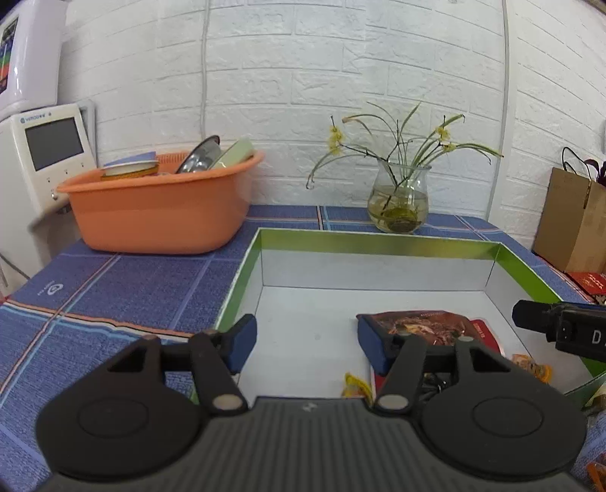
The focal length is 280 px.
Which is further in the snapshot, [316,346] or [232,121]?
[232,121]

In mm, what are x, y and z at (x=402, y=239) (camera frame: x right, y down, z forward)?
(89, -12, 272)

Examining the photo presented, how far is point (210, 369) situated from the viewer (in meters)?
0.074

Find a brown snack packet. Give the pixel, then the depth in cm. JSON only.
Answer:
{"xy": [424, 326], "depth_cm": 22.5}

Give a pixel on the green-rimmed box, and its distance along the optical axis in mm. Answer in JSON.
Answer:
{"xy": [379, 242], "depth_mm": 274}

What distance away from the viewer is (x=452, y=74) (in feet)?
1.470

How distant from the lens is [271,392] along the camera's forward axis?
182 mm

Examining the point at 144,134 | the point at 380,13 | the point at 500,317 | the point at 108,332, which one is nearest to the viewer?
the point at 108,332

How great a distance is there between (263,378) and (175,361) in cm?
12.2

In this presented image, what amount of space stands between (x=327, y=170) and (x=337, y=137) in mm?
110

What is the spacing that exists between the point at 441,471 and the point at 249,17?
0.627 meters

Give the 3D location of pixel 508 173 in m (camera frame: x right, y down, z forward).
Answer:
(0.472, -0.188, 0.541)

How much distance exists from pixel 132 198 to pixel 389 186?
380 millimetres

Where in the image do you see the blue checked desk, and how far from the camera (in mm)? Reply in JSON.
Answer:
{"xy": [114, 288], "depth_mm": 274}

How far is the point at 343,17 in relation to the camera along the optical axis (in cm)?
40.1

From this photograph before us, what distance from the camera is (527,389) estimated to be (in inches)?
2.04

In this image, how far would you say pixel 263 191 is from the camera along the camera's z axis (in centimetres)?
55.9

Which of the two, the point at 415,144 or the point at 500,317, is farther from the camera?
the point at 415,144

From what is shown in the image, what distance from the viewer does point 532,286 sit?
21.3 cm

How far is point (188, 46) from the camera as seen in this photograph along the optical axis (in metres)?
0.413
